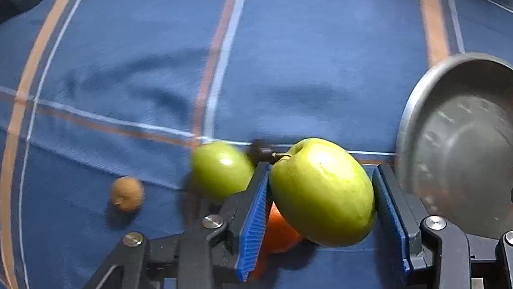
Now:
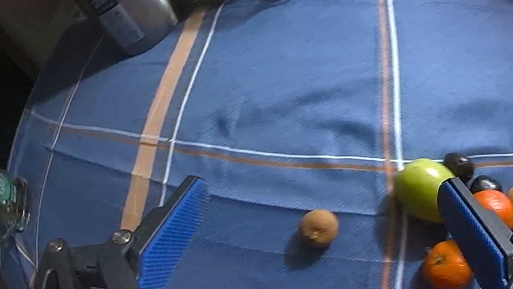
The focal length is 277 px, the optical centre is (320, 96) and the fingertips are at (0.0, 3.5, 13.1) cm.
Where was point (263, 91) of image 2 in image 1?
[107, 55]
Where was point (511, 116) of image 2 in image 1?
[350, 107]
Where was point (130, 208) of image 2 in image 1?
[6, 163]
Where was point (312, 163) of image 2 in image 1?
[131, 131]
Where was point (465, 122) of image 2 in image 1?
[291, 107]
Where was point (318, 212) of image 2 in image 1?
[125, 180]
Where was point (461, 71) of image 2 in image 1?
[304, 50]
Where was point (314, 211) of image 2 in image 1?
[123, 178]
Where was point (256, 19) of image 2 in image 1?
out of view
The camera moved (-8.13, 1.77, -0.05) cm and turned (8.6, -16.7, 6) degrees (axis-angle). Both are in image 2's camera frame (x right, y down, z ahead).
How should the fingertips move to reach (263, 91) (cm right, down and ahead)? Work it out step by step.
In image 1: (107, 55)
Lens distortion: too large to triangulate
Estimated depth ≈ 24.8 cm
Right of the camera = (x - centre x) · depth / focal length = (263 - 320) · 24.8 / 277 = -5.1 cm
Down from the camera = (y - centre y) · depth / focal length = (91 - 96) · 24.8 / 277 = -0.4 cm
Offset = (right, down, depth) - fingertips = (-5.1, -0.4, 24.8) - (0.0, 3.5, 13.1) = (-5.1, -3.9, 11.7) cm
Between the fingers? no
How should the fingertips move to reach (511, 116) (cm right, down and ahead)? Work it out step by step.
In image 1: (350, 107)
Lens distortion: too large to triangulate
Estimated depth ≈ 20.5 cm
Right of the camera ≈ 17.2 cm
Down from the camera ≈ 1.8 cm
Offset = (right, down, depth) - fingertips = (17.2, 1.8, 20.5) - (0.0, 3.5, 13.1) = (17.2, -1.7, 7.4) cm
Between the fingers? no
